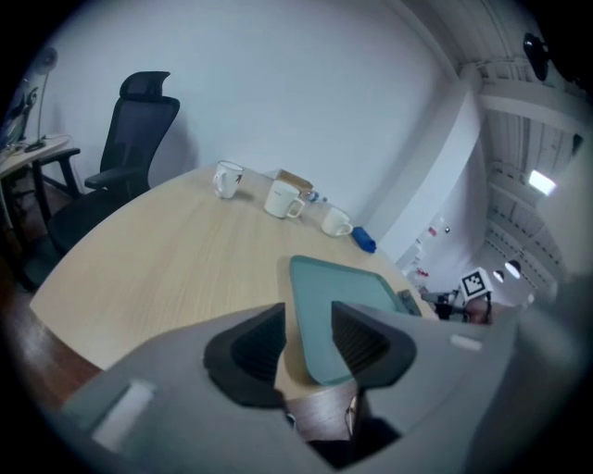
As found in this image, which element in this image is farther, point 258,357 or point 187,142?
point 187,142

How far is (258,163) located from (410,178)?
1.195 metres

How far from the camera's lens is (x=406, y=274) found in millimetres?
1533

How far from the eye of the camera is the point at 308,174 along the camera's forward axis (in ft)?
3.052

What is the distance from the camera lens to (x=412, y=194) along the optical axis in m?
0.903

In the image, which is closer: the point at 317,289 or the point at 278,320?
the point at 278,320

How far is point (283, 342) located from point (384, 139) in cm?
129.4

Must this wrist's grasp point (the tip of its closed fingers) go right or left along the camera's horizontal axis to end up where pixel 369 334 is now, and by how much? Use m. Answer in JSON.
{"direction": "right", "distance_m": 0.028}

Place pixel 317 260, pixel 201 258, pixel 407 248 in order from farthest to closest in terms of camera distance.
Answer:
pixel 407 248 → pixel 317 260 → pixel 201 258

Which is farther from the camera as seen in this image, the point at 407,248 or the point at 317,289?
the point at 407,248

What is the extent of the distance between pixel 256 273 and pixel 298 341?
0.412ft

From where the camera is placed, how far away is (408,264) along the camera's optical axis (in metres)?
1.395

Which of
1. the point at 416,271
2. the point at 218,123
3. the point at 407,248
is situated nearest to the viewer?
the point at 218,123

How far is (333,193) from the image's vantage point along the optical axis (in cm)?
105.0

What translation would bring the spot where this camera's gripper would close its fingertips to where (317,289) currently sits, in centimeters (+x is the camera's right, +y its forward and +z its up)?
(2.7, 15.2, -5.4)

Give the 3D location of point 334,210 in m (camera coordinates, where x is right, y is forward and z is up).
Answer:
(0.127, 0.499, 0.089)

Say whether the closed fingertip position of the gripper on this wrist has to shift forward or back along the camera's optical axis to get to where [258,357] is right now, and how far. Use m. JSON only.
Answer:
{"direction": "back", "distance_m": 0.042}

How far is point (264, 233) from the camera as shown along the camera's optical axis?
339 mm

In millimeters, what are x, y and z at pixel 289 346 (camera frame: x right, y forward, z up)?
(-13, 151, -145)

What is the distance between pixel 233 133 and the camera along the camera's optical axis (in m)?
0.694

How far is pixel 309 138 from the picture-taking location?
31.18 inches

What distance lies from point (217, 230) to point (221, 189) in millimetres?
166

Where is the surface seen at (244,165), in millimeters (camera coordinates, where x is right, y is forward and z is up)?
(-358, 816, 453)

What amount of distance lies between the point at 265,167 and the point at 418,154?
126.6cm

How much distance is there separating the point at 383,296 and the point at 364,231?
358mm

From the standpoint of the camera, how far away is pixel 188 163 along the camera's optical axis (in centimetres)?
71.6

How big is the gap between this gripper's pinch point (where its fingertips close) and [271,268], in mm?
159
